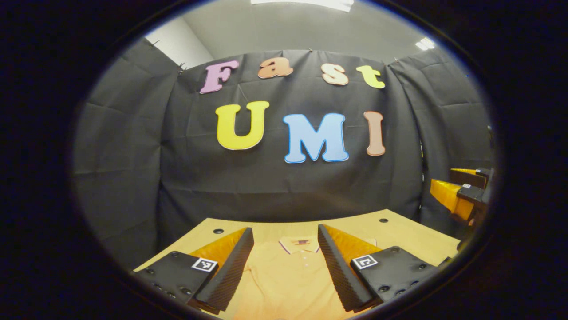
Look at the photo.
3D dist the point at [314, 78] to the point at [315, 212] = 100.7 centimeters
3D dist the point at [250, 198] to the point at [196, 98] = 97.7 centimeters
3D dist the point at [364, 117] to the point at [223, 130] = 91.4 centimeters
